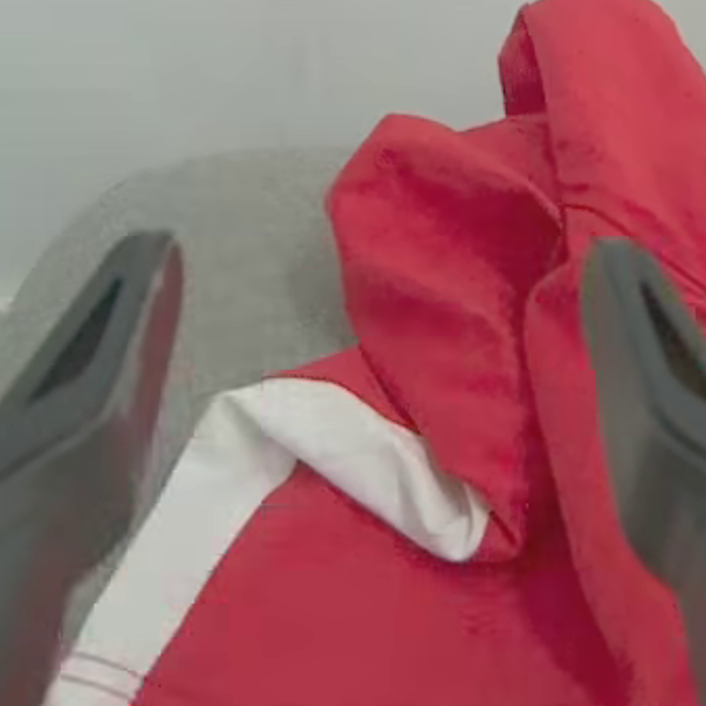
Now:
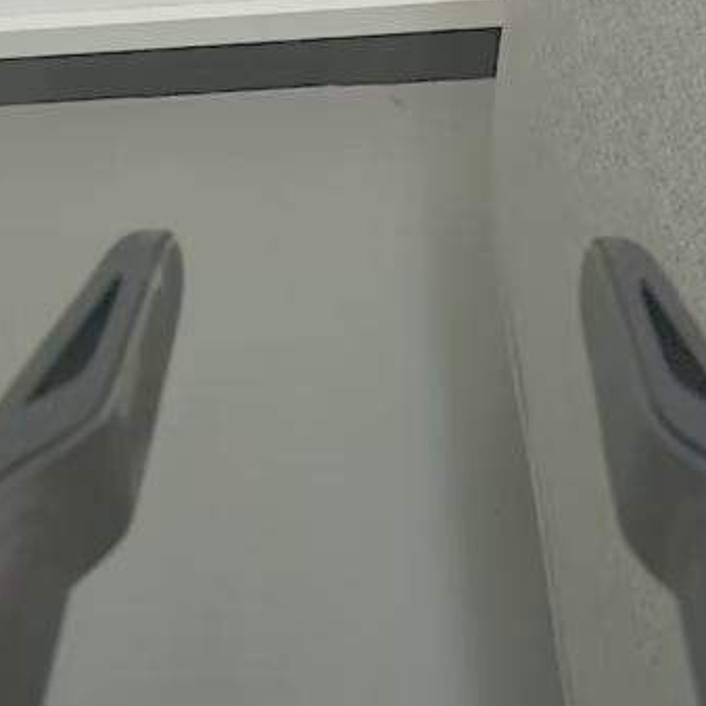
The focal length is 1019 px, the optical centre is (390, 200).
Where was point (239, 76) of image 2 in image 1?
out of view
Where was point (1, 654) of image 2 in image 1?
on the gripper
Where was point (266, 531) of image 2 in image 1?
out of view
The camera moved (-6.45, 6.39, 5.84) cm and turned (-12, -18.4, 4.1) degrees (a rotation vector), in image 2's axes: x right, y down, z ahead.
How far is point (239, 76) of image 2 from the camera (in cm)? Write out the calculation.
Match in image 1: out of view, so can't triangulate
Depth by eye ~ 68.8 cm
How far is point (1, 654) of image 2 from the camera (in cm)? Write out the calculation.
Match in image 1: it moves with the camera, so can't triangulate
Depth by eye ~ 6.9 cm
